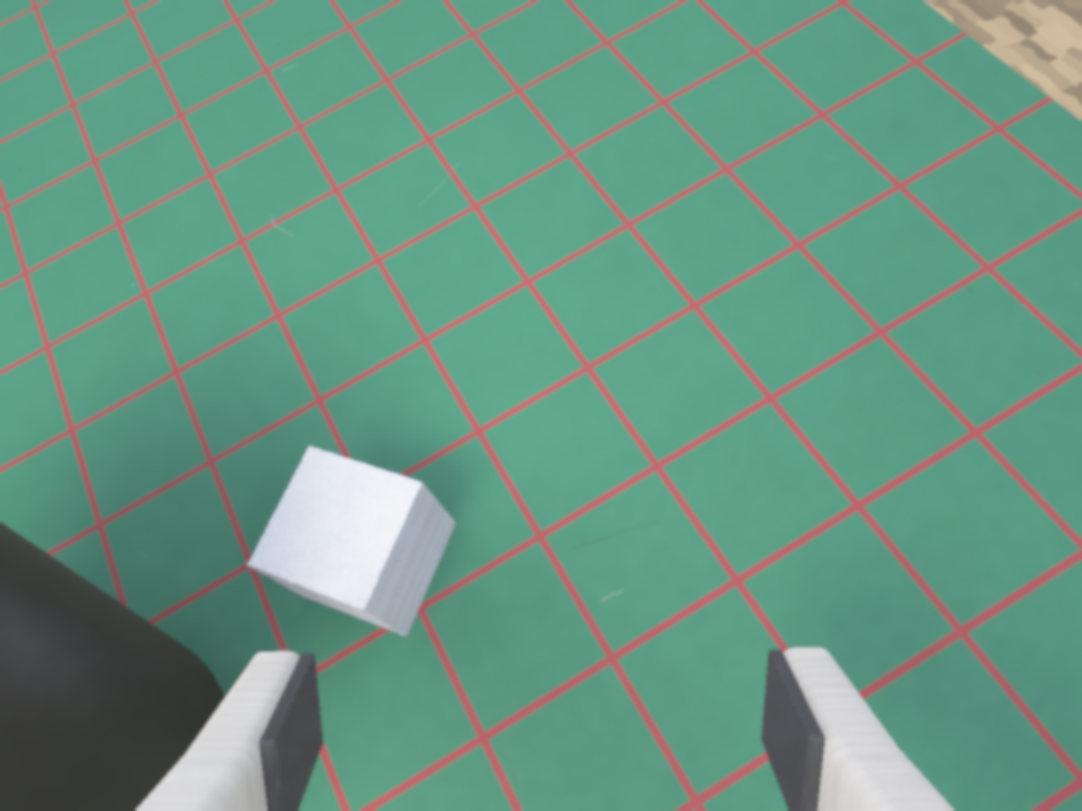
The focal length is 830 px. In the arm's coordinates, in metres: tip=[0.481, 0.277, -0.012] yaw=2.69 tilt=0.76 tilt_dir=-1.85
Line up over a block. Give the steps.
Block: pixel (355, 539)
Where the gripper would land, going straight down: (581, 725)
Offset right in the image ~ -0.041 m
Offset up in the image ~ 0.034 m
Image right, in the arm's axes = (cos(yaw), sin(yaw)) = (cos(2.69), sin(2.69)) = (-0.900, 0.436)
Image up, in the arm's axes = (-sin(yaw), cos(yaw)) = (-0.436, -0.900)
Move = offset right * image right + offset up * image up = -0.041 * (-0.900, 0.436) + 0.034 * (-0.436, -0.900) = (0.022, -0.048) m
Goal = tip + move = (0.481, 0.277) + (0.022, -0.048) = (0.503, 0.229) m
Distance to move = sqrt(0.022**2 + (-0.048)**2) = 0.053 m
Lined up before the move (within 0.02 m)? 0.053 >= 0.02, so no
